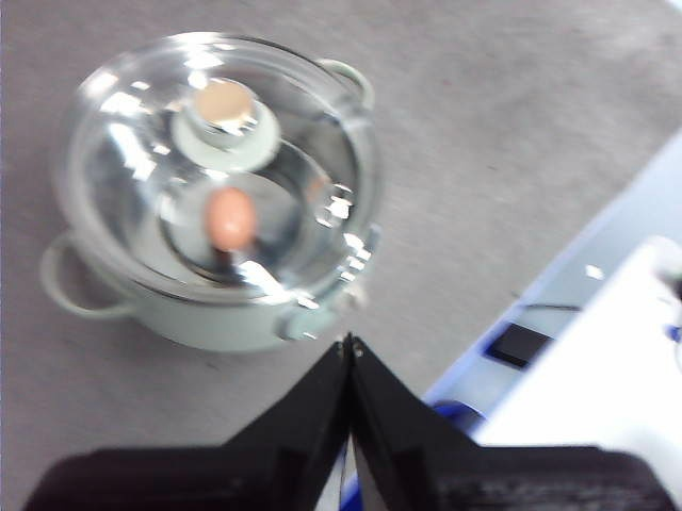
Would the egg located at column 230, row 212 fit inside a box that only just holds the lid? Answer in JSON. -> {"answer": "yes"}
Comparing the lid with the egg located at column 230, row 212, is it an error to call the lid the larger one? Answer in JSON. -> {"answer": "no"}
